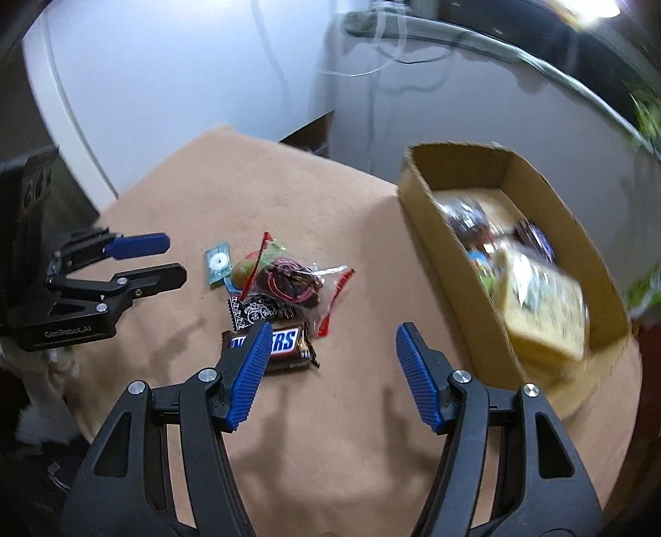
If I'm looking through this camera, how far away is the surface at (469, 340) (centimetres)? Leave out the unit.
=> 16.7
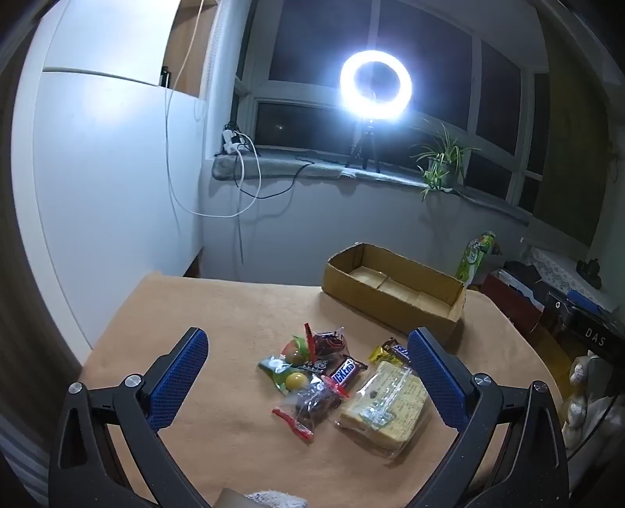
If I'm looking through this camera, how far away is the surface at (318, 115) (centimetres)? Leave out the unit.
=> 131.7
